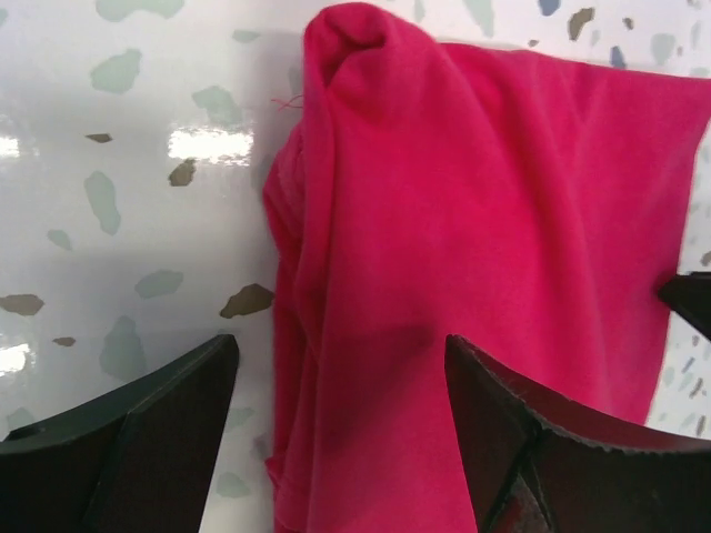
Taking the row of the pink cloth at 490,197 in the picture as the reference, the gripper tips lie below it.
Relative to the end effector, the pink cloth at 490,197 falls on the right.
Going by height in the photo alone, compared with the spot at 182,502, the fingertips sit higher.
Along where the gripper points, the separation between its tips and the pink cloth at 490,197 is 0.046 meters.
